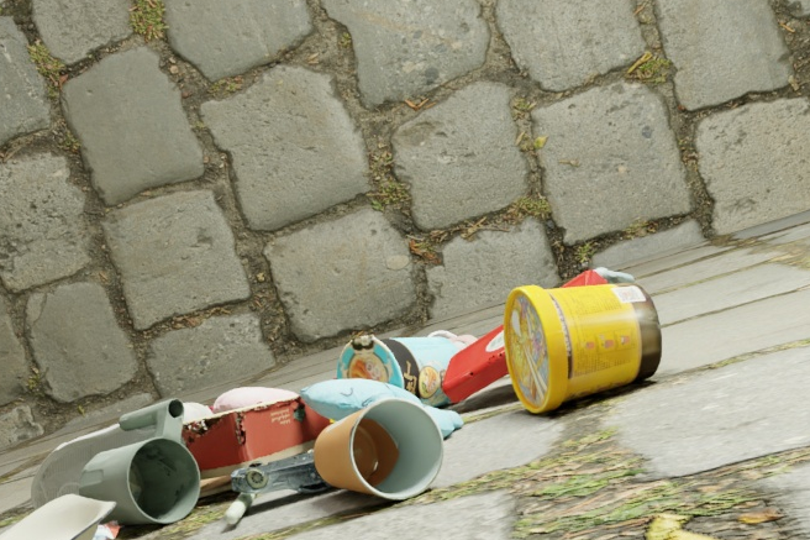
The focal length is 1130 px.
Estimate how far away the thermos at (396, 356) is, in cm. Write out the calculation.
Opposite edges: (345, 346), (476, 341)
Actual size across the view: about 16.4 cm
Size in the image = sqrt((476 - 345)^2 + (346 - 341)^2) = 131 px
Depth = focal length * actual size / size in the image = 1130 * 16.4 / 131 = 141.5 cm
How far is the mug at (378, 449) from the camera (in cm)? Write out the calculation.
Opposite edges: (313, 449), (443, 449)
Actual size across the view: about 10.6 cm
Size in the image = 443 - 313 = 130 px
Depth = focal length * actual size / size in the image = 1130 * 10.6 / 130 = 92.1 cm
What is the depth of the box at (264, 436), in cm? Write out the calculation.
Opposite edges: (197, 461), (328, 420)
Actual size across the view: about 14.4 cm
Size in the image = sqrt((328 - 197)^2 + (461 - 420)^2) = 137 px
Depth = focal length * actual size / size in the image = 1130 * 14.4 / 137 = 118.8 cm
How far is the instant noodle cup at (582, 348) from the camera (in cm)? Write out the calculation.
Opposite edges: (505, 348), (662, 348)
Actual size across the view: about 14.7 cm
Size in the image = 662 - 505 = 157 px
Depth = focal length * actual size / size in the image = 1130 * 14.7 / 157 = 105.8 cm
